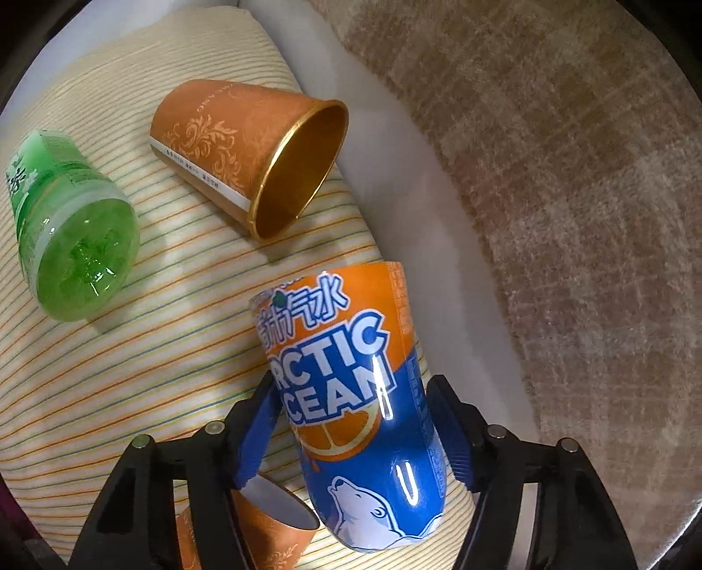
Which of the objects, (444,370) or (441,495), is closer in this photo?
(441,495)

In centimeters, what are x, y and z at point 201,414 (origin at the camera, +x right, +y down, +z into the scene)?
(-7.1, 5.2, 10.5)

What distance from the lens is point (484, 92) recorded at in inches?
2.23

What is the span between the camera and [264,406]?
0.090 meters

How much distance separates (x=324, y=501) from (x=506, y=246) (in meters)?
0.115

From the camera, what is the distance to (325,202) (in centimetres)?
13.6

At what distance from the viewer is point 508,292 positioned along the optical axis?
0.289 ft

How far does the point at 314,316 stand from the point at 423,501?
7.8cm

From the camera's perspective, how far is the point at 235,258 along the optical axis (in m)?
0.118

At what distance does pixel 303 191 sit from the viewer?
126 millimetres

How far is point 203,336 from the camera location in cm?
10.9

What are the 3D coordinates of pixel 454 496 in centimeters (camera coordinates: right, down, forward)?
(7.3, 14.0, 14.9)

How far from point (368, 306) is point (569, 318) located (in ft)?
0.222

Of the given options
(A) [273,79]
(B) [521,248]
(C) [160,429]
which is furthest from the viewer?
(A) [273,79]

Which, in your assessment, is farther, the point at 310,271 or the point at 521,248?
the point at 310,271

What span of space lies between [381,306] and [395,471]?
0.057m

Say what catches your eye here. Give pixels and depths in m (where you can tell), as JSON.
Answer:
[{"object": "blue cup", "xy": [364, 421], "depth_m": 0.080}, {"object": "orange paper cup", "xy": [246, 153]}, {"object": "green cup", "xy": [73, 232]}, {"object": "plaid back cushion", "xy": [549, 219], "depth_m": 0.061}]

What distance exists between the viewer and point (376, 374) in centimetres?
8.2
